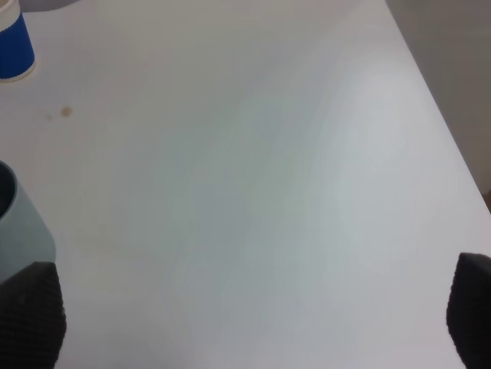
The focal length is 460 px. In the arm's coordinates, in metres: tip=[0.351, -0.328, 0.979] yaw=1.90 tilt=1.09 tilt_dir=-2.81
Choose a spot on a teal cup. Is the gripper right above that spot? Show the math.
Teal cup: at (19, 223)
Going straight down, the gripper lands: below the image
Error right in the image: about -0.166 m
Error up in the image: about 0.143 m
Image right, in the arm's axes = (cos(yaw), sin(yaw)) = (cos(1.90), sin(1.90)) = (-0.323, 0.946)
Image up, in the arm's axes = (-sin(yaw), cos(yaw)) = (-0.946, -0.323)
Move = error right * image right + error up * image up = -0.166 * (-0.323, 0.946) + 0.143 * (-0.946, -0.323) = (-0.082, -0.203) m
New position = tip + move = (0.351, -0.328) + (-0.082, -0.203) = (0.269, -0.531) m
Distance to move = sqrt((-0.082)^2 + (-0.203)^2) = 0.219 m
Lined up (within 0.02 m)? 0.219 >= 0.02, so no
